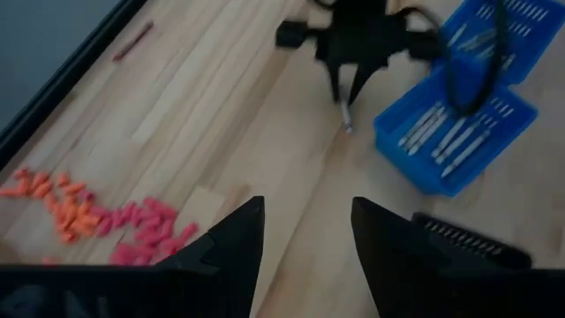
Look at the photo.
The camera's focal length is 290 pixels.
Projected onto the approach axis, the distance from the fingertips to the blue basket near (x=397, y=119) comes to 26cm.
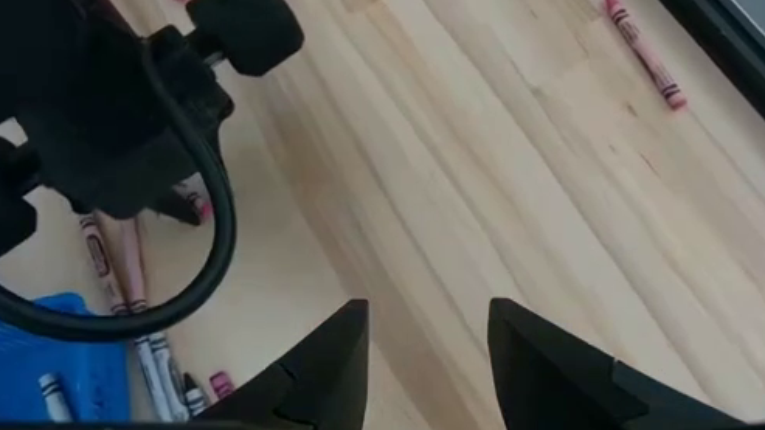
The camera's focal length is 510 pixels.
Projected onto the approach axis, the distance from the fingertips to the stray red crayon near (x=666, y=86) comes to 23cm.
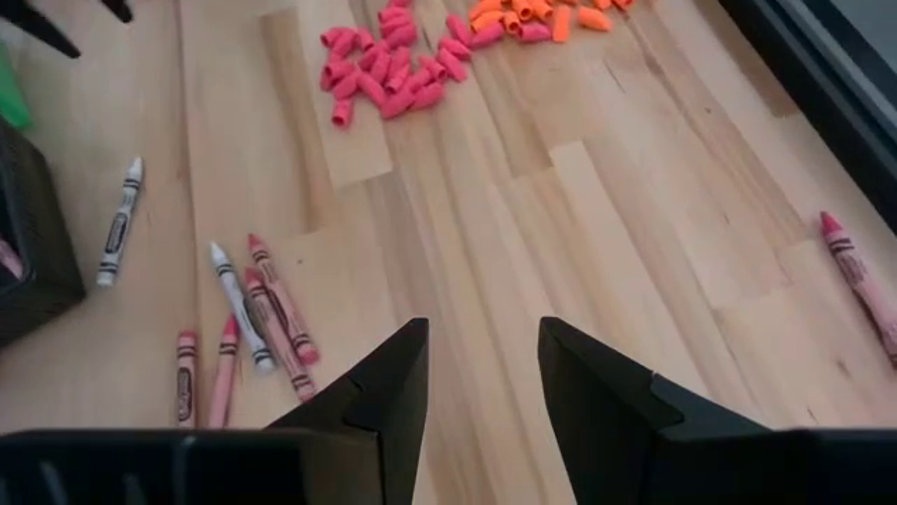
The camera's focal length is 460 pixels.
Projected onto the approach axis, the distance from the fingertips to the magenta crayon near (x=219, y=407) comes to 10cm.
